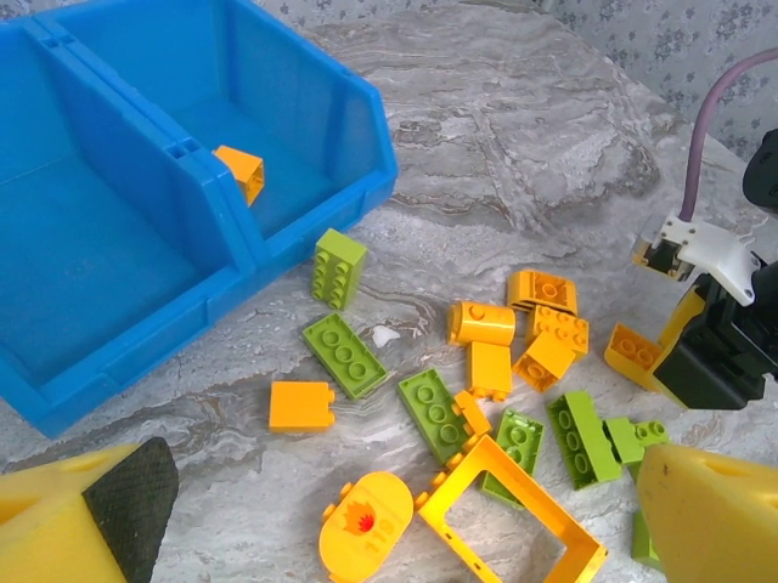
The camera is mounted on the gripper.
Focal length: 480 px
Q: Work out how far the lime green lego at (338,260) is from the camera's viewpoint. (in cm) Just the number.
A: 33.6
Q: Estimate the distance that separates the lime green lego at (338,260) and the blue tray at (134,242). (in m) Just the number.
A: 0.171
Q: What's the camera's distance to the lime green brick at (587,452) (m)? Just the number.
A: 0.325
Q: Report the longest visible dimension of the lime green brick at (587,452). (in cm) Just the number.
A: 6.1
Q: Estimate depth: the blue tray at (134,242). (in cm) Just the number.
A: 37.4
